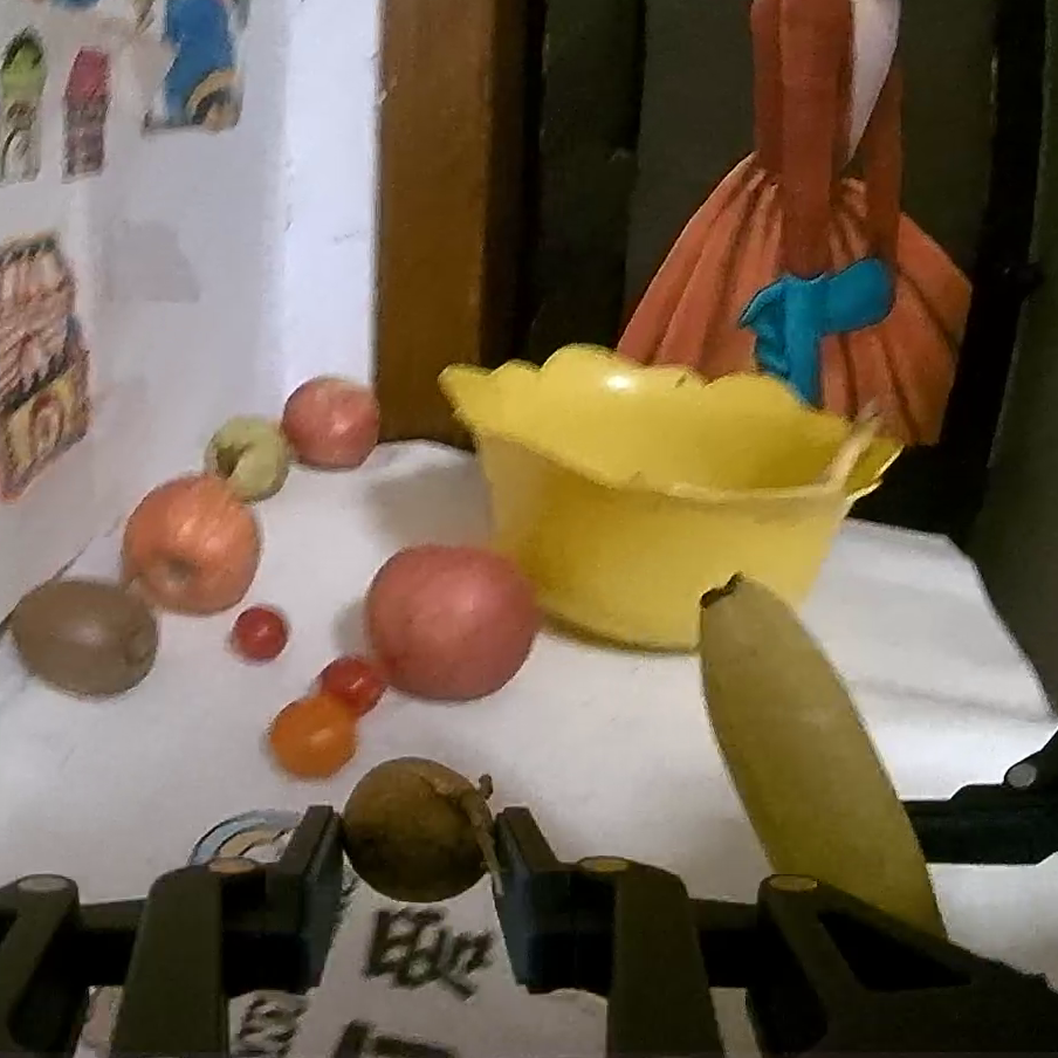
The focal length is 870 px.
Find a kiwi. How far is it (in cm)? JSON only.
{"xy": [84, 639], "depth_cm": 33.1}
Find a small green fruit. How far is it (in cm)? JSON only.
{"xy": [248, 458], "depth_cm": 51.9}
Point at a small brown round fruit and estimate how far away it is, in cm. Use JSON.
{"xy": [416, 832], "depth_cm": 15.2}
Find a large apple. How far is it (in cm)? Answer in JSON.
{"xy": [451, 622], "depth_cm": 33.9}
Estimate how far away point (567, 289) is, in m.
0.81
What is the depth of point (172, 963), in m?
0.08
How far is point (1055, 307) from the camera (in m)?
1.15
